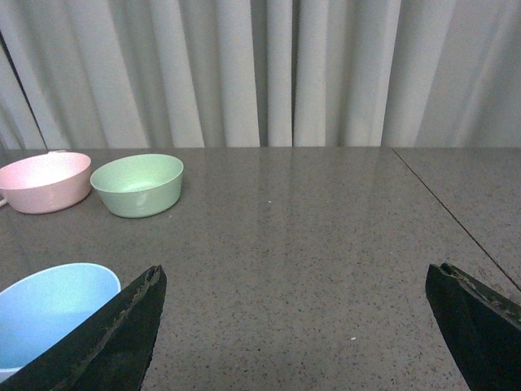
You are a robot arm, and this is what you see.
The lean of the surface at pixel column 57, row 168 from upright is 29 deg.
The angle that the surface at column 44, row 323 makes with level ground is 74 deg.
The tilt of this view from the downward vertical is 61 deg.
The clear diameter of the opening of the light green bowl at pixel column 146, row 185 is 113 mm.
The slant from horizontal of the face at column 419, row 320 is 0 deg.
